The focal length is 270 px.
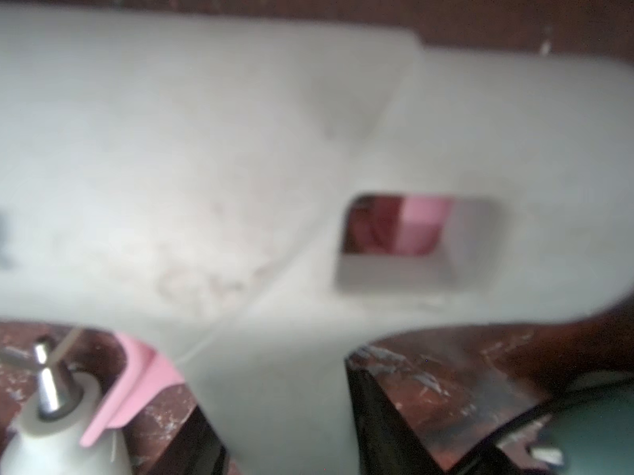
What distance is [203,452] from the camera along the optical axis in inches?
2.41

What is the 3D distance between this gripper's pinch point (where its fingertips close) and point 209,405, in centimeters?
4.4

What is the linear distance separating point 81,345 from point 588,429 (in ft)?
0.512

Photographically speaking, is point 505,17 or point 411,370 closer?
point 505,17

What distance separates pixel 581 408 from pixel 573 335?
2.1 centimetres

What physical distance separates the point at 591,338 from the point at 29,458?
0.177m

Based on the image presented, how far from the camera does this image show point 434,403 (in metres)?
0.108

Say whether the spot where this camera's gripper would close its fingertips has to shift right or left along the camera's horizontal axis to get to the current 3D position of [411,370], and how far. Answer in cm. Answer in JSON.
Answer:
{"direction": "right", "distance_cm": 4.1}

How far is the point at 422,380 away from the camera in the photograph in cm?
10.2

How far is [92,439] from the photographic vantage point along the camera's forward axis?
0.247 ft

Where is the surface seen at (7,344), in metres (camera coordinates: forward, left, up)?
(0.077, 0.100, -0.032)

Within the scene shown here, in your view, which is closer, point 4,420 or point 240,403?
point 240,403

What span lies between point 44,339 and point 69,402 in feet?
0.064

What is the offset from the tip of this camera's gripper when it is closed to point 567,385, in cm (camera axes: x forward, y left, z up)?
(1.3, -10.0, -0.1)

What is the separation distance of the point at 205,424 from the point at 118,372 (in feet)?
0.141

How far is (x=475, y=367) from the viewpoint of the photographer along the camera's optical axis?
0.331ft

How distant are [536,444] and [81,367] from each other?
0.148 metres

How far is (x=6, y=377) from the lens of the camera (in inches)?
3.26

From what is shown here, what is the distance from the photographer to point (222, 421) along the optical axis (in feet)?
0.197

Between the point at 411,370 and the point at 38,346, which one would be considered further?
the point at 411,370

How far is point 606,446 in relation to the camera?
8.3 centimetres

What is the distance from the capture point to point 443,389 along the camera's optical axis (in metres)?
0.104

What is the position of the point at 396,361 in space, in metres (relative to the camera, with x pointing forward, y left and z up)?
(0.096, -0.027, -0.040)

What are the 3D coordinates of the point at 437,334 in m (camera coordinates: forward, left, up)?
(0.093, -0.039, -0.030)
